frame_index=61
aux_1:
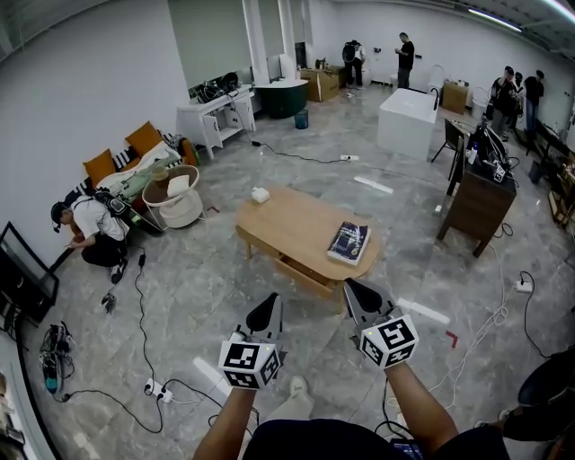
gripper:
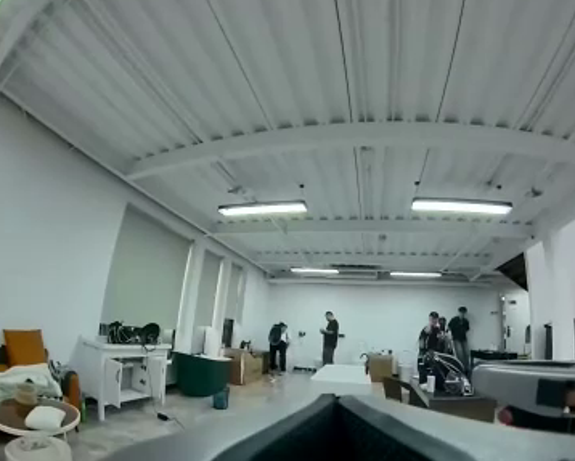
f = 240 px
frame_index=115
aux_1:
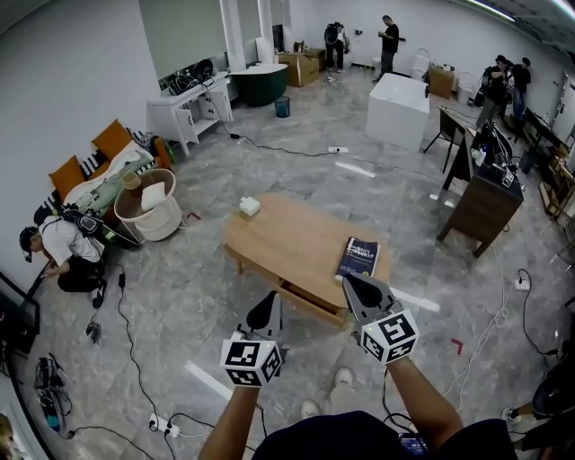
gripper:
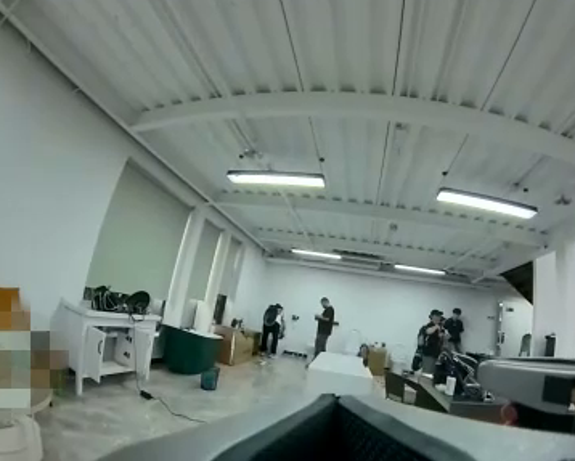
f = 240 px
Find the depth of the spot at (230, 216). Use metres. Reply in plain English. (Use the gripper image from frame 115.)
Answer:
4.75 m, roughly.
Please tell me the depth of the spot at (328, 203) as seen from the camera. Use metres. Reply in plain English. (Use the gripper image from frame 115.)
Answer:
It's roughly 3.64 m from the lens.
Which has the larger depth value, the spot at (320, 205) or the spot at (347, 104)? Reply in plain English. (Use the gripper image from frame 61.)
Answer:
The spot at (320, 205) lies farther out.
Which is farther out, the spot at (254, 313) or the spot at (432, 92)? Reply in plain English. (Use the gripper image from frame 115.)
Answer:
That's the spot at (254, 313).
